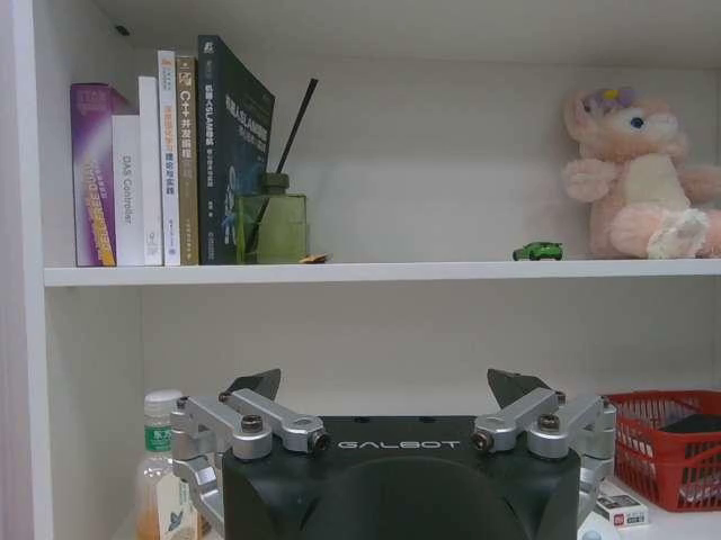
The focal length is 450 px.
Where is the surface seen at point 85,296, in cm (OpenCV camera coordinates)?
(-32.0, 2.3, 50.7)

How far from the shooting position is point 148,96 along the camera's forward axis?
1.588 feet

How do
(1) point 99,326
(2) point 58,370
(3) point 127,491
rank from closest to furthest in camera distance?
(2) point 58,370
(1) point 99,326
(3) point 127,491

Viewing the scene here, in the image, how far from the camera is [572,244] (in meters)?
0.740

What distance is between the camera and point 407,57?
69.4 cm

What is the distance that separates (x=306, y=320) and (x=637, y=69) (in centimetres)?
69.0

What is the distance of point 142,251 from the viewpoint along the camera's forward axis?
49.4cm

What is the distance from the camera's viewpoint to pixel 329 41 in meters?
0.637

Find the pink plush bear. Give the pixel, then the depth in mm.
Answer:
[631,169], 638 mm

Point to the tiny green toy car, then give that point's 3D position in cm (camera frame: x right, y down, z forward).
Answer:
(537, 251), at (22.3, -3.1, 55.9)

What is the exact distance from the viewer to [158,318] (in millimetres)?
674

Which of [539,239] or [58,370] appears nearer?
[58,370]

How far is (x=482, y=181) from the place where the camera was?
2.360 ft

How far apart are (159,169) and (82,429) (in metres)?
0.306

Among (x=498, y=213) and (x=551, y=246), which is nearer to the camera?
(x=551, y=246)

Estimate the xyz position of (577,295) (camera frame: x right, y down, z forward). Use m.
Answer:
(0.363, 0.032, 0.743)

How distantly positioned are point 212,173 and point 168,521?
376 millimetres

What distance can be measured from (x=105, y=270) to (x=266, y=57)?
41.9 cm

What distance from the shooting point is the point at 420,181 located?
2.326 feet
